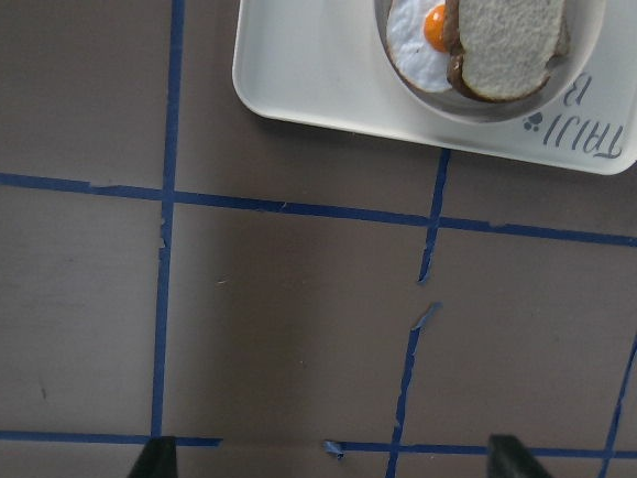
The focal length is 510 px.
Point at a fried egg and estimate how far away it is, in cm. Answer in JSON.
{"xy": [418, 54], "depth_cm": 41.7}
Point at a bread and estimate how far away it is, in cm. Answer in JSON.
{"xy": [501, 43], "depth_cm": 40.4}
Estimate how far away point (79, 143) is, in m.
0.423
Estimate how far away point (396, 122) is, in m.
0.448
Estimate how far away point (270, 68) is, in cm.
42.5
